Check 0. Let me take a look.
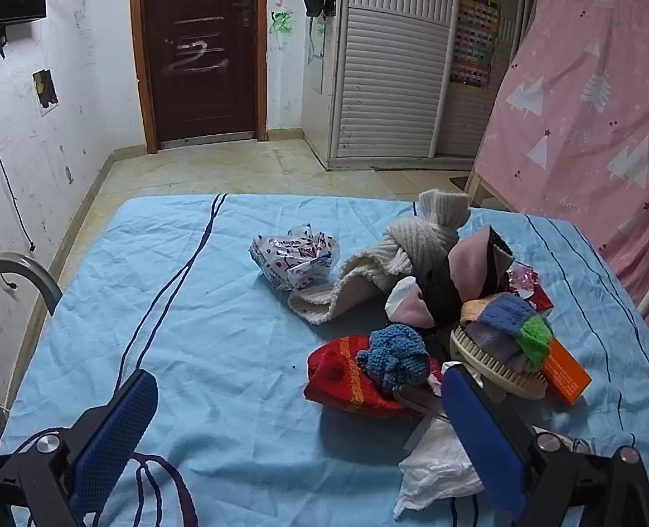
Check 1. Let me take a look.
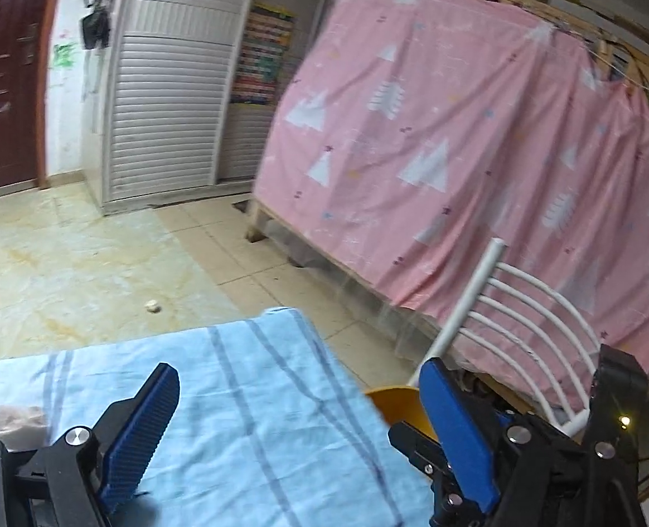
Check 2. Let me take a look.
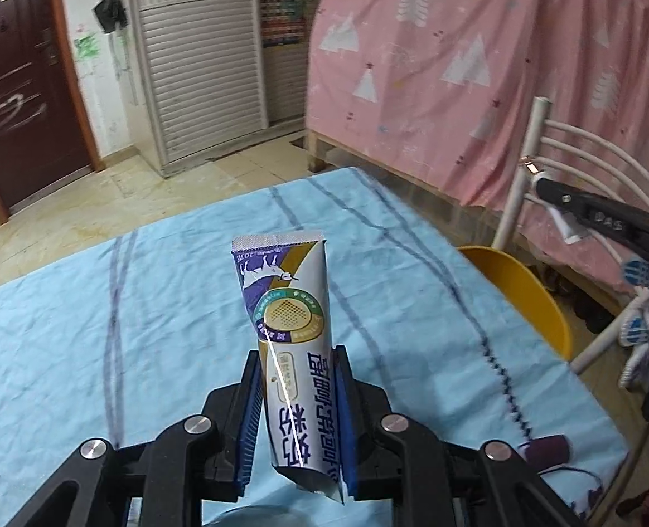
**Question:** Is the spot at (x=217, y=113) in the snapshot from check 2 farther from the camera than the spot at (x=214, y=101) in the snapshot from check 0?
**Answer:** no

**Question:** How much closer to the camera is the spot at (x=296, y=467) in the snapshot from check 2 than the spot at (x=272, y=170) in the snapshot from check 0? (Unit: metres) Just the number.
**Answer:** 1.982

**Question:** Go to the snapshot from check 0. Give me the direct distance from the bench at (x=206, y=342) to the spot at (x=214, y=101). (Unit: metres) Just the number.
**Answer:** 2.412

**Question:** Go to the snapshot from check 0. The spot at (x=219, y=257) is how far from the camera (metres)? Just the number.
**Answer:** 0.277

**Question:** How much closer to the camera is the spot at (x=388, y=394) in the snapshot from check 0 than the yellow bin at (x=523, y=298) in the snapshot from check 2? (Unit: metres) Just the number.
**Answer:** 0.281

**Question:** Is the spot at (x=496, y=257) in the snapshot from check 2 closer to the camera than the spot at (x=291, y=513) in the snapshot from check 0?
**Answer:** no

